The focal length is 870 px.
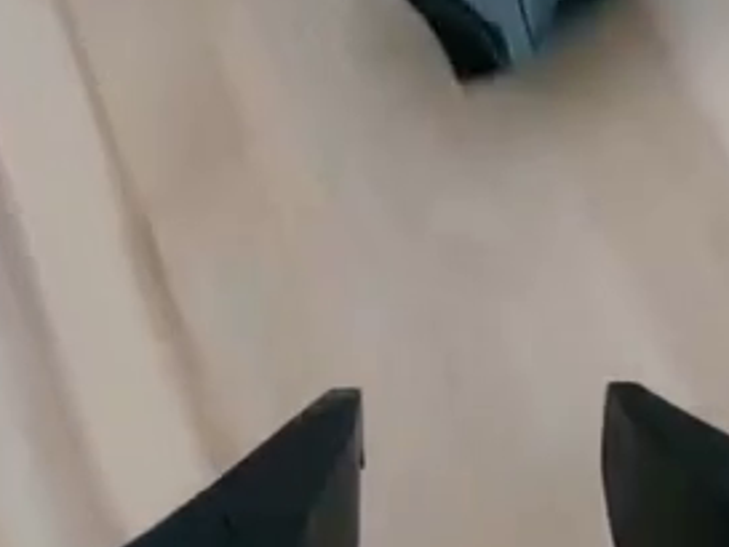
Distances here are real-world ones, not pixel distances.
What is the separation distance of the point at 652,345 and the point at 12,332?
0.210 meters

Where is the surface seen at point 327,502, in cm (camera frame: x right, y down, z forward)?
(-0.3, 2.1, 7.8)

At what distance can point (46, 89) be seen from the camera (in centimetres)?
31.6

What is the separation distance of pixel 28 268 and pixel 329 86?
0.399ft

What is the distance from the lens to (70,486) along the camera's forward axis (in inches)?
11.16

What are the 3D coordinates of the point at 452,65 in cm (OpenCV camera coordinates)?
(2.8, -6.6, 27.4)

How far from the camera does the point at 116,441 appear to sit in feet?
0.929

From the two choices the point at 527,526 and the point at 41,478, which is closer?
the point at 527,526

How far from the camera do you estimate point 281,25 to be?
29.9 cm

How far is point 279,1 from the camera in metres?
0.301

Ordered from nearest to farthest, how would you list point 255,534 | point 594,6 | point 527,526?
point 255,534
point 527,526
point 594,6

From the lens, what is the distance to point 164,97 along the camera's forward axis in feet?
0.998

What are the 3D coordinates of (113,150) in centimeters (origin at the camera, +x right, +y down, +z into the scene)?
(-8.7, -4.3, 30.5)

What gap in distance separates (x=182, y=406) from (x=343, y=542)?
201 mm

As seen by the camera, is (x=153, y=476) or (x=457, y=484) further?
(x=153, y=476)

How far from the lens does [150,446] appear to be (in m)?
0.280

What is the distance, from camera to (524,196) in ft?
0.880

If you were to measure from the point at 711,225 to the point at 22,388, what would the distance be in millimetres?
227

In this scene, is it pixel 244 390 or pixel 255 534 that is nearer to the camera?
pixel 255 534

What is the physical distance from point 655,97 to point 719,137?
2.3 centimetres

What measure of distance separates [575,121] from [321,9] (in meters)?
0.095

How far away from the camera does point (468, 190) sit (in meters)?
0.273

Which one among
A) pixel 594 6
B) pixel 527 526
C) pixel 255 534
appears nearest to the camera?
pixel 255 534
